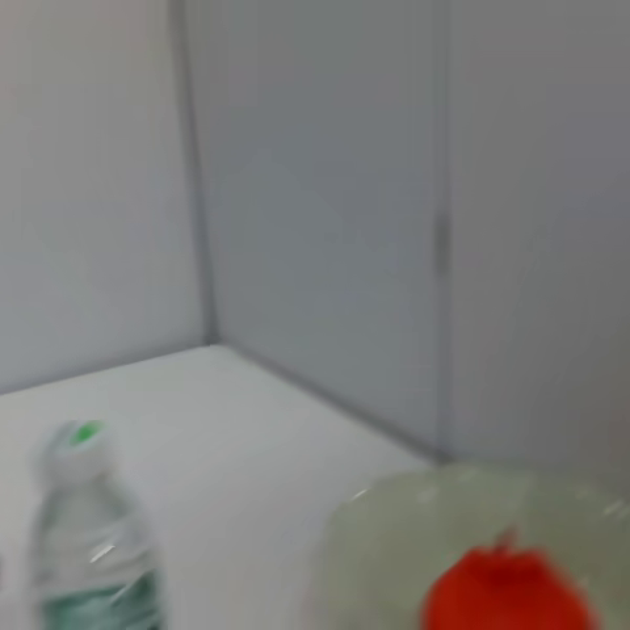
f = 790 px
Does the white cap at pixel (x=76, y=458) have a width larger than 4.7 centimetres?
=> No.
